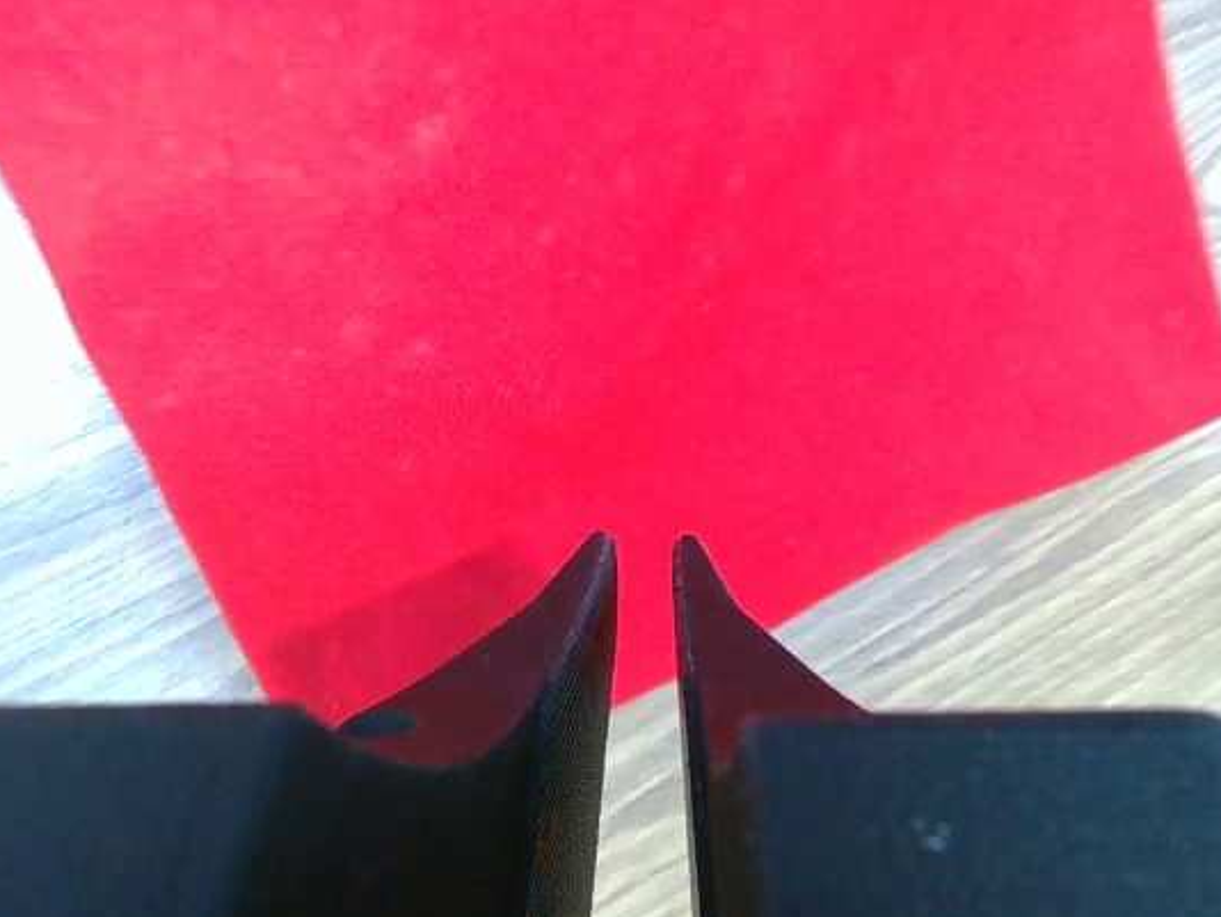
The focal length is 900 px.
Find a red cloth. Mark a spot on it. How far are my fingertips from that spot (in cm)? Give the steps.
Where the fingertips would meet: at (639, 558), depth ~ 14.9 cm
Red cloth: at (485, 227), depth ~ 17.4 cm
Ahead = object depth - fingertip depth = 17.4 - 14.9 = 2.5 cm
Right of the fingertips ~ -3.1 cm
Down from the fingertips ~ -6.1 cm
Distance = sqrt(ahead**2 + right**2 + down**2) = sqrt(2.5**2 + (-3.1)**2 + (-6.1)**2) = 7.3 cm
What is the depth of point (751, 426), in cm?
20.2
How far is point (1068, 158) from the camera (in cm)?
22.2
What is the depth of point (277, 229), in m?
0.164
